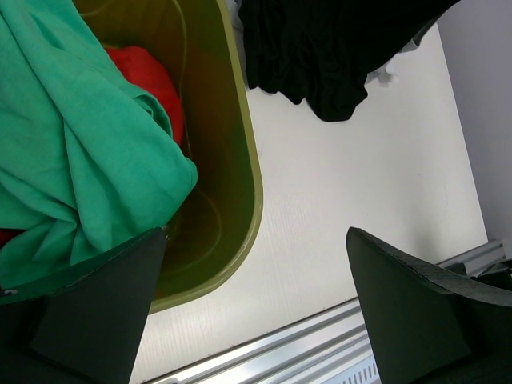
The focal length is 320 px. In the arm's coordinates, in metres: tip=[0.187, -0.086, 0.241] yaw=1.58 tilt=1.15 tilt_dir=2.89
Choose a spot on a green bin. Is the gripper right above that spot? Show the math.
Green bin: at (212, 232)
Going straight down, the gripper lands at: (152, 247)
Offset right in the image ~ 0.027 m
Offset up in the image ~ 0.010 m
Image right, in the arm's axes = (cos(yaw), sin(yaw)) = (cos(1.58), sin(1.58)) = (-0.009, 1.000)
Image up, in the arm's axes = (-sin(yaw), cos(yaw)) = (-1.000, -0.009)
Move = offset right * image right + offset up * image up = 0.027 * (-0.009, 1.000) + 0.010 * (-1.000, -0.009) = (-0.010, 0.027) m
New position = tip + move = (0.187, -0.086) + (-0.010, 0.027) = (0.177, -0.059) m
Distance to move = sqrt((-0.010)**2 + 0.027**2) = 0.029 m
Lined up (within 0.02 m)? 0.029 >= 0.02, so no
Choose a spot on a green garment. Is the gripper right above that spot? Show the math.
Green garment: at (97, 174)
Going straight down, the gripper lands at: (152, 247)
Offset right in the image ~ -0.068 m
Offset up in the image ~ 0.039 m
Image right, in the arm's axes = (cos(yaw), sin(yaw)) = (cos(1.58), sin(1.58)) = (-0.009, 1.000)
Image up, in the arm's axes = (-sin(yaw), cos(yaw)) = (-1.000, -0.009)
Move = offset right * image right + offset up * image up = -0.068 * (-0.009, 1.000) + 0.039 * (-1.000, -0.009) = (-0.038, -0.068) m
New position = tip + move = (0.187, -0.086) + (-0.038, -0.068) = (0.149, -0.154) m
Distance to move = sqrt((-0.038)**2 + (-0.068)**2) = 0.078 m
Lined up (within 0.02 m)? 0.078 >= 0.02, so no
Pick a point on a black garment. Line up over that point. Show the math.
Black garment: at (314, 50)
Going straight down, the gripper lands at: (152, 247)
Offset right in the image ~ 0.204 m
Offset up in the image ~ 0.291 m
Image right, in the arm's axes = (cos(yaw), sin(yaw)) = (cos(1.58), sin(1.58)) = (-0.009, 1.000)
Image up, in the arm's axes = (-sin(yaw), cos(yaw)) = (-1.000, -0.009)
Move = offset right * image right + offset up * image up = 0.204 * (-0.009, 1.000) + 0.291 * (-1.000, -0.009) = (-0.293, 0.201) m
New position = tip + move = (0.187, -0.086) + (-0.293, 0.201) = (-0.106, 0.115) m
Distance to move = sqrt((-0.293)**2 + 0.201**2) = 0.355 m
Lined up before moving (within 0.02 m)? 0.355 >= 0.02, so no
